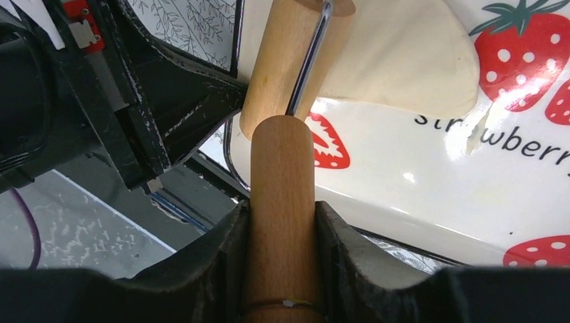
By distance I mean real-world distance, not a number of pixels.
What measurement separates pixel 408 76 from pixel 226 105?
113mm

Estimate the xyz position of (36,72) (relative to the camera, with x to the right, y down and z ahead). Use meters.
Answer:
(-0.102, -0.036, 0.140)

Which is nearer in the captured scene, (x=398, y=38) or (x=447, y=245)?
(x=398, y=38)

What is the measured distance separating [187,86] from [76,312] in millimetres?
175

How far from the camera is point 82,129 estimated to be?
6.10 inches

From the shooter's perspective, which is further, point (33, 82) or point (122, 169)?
point (122, 169)

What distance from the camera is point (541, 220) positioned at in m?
0.237

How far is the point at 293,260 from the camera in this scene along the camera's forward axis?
0.112 metres

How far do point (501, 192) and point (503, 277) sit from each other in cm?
23.8

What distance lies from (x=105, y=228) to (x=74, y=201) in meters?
0.046

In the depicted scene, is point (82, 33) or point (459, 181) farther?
point (459, 181)

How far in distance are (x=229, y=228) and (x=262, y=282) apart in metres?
0.020

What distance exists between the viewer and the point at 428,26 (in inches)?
7.48

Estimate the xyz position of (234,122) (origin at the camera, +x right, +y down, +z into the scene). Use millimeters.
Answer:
(-38, -30, 266)

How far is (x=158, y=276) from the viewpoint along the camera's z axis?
0.226ft

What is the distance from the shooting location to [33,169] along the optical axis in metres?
0.154

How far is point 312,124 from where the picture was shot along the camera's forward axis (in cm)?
24.7

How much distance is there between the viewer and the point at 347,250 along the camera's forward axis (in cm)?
8.8

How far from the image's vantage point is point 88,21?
129 mm

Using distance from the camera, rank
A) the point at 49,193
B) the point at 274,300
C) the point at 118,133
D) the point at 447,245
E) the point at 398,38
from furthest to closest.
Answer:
the point at 49,193
the point at 447,245
the point at 398,38
the point at 118,133
the point at 274,300

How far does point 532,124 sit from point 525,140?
0.037 feet

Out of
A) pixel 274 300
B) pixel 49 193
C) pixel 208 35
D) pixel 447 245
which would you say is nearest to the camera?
pixel 274 300

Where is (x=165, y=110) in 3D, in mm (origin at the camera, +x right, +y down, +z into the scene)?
(-65, -28, 188)
